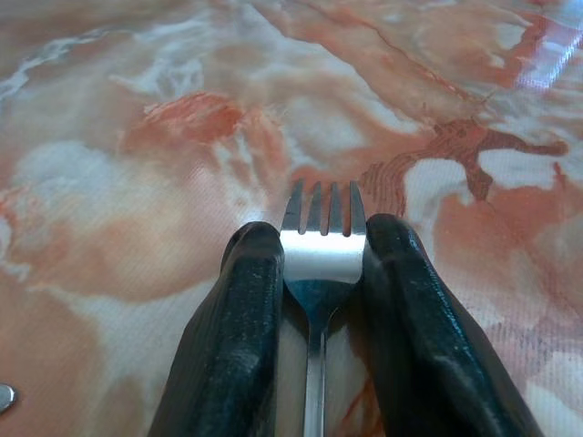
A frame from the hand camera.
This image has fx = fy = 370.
The z-distance from the camera to the spot at pixel <523, 145> is fifteen centimetres.
Between the shiny silver fork at <321, 258> and the spot at pixel <58, 213>, the one lying at greater depth is the spot at pixel <58, 213>.
Comparing the spot at pixel <127, 375> with the spot at pixel <131, 224>, the object at greater depth is the spot at pixel <131, 224>.
From where the picture was taken, the spot at pixel <557, 107> is about seventeen centimetres away.
The photo places the spot at pixel <470, 336> at a depth of six centimetres.
The spot at pixel <550, 421> appears at a camera distance of nine centimetres.
The real-world distance between the spot at pixel <557, 107> and the shiny silver fork at <321, 258> is approximately fifteen centimetres.
